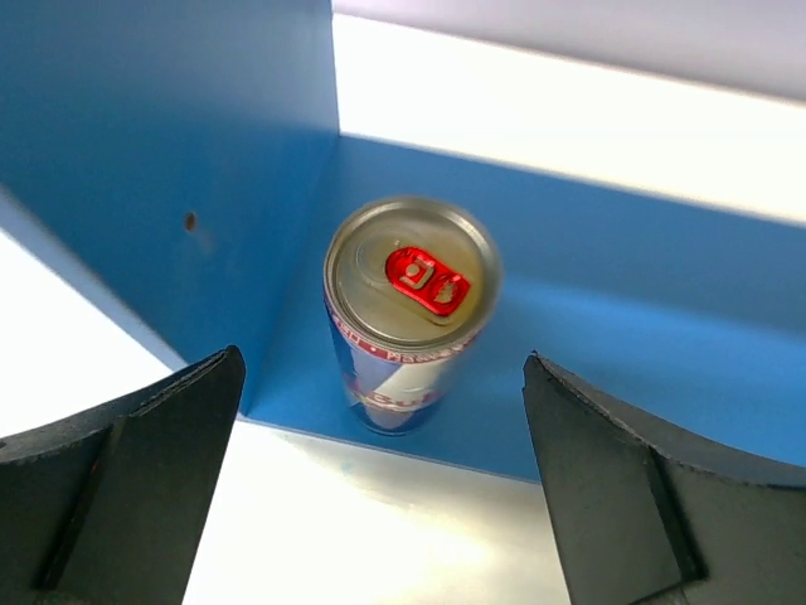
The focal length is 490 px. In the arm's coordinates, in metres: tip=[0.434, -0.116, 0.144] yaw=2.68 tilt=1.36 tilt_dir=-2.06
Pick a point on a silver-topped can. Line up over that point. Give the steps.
Silver-topped can: pixel (412, 265)
Going straight down, the gripper lands at: (381, 364)
Error right in the picture ≈ 0.007 m
Error up in the picture ≈ 0.022 m
Picture right, in the arm's axes = (cos(yaw), sin(yaw)) = (cos(2.68), sin(2.68)) = (-0.895, 0.445)
Picture up, in the arm's axes = (-sin(yaw), cos(yaw)) = (-0.445, -0.895)
Move = error right × picture right + error up × picture up = 0.007 × (-0.895, 0.445) + 0.022 × (-0.445, -0.895) = (-0.016, -0.017) m
Target = tip + move = (0.434, -0.116) + (-0.016, -0.017) = (0.418, -0.133) m
Distance to move = √((-0.016)² + (-0.017)²) = 0.023 m
Lined up before moving (within 0.02 m)? 0.023 ≥ 0.02, so no
